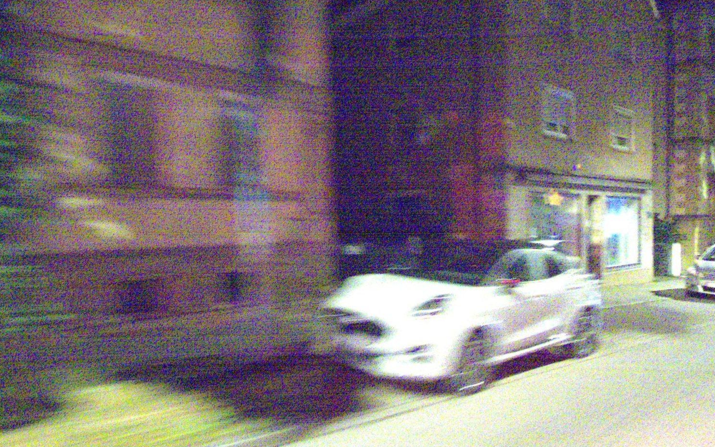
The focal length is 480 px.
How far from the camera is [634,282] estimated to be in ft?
55.3

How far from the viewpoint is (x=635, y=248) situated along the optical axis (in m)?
18.3

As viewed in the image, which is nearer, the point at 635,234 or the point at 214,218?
the point at 214,218

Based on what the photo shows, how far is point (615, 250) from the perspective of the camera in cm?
1753

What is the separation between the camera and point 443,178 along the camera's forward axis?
1418 centimetres

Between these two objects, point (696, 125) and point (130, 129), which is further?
point (696, 125)

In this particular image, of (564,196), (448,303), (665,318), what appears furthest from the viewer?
(564,196)

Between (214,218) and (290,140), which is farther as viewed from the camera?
(290,140)

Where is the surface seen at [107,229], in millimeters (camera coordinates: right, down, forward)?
(-3457, 70, 6360)

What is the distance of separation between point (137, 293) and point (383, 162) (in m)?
10.6

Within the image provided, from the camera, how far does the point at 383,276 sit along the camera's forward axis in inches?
227

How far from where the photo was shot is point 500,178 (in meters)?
12.8

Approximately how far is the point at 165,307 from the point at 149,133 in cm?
248

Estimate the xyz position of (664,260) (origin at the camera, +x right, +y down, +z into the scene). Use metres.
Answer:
(13.48, 1.59, 22.07)

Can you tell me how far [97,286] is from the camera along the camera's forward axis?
20.2 feet

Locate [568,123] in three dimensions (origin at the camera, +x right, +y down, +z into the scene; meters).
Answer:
(6.24, -2.84, 14.82)

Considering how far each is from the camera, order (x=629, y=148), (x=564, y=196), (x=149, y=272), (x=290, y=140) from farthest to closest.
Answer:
(x=629, y=148)
(x=564, y=196)
(x=290, y=140)
(x=149, y=272)

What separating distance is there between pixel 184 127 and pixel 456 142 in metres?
8.69

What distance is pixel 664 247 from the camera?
871 inches

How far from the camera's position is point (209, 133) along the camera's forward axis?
735 cm

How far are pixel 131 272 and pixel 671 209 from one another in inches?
929

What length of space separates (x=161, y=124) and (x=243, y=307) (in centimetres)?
301

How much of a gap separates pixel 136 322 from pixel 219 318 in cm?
125
